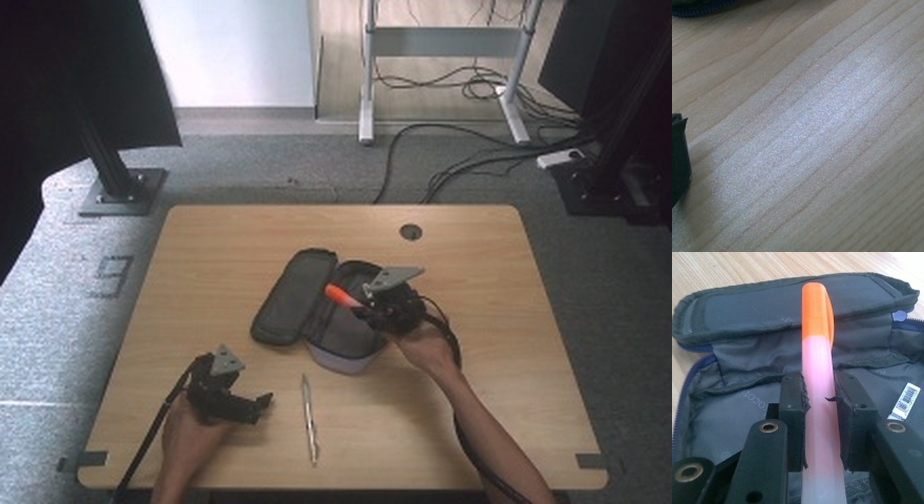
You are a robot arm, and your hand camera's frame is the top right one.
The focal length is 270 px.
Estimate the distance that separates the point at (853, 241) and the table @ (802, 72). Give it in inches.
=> 2.6 in.
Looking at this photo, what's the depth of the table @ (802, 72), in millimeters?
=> 113 mm.
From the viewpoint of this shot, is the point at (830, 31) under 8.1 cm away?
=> No.
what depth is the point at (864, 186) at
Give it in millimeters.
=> 95 mm.
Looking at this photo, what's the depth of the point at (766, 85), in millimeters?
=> 111 mm.
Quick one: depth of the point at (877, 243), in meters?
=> 0.087 m.
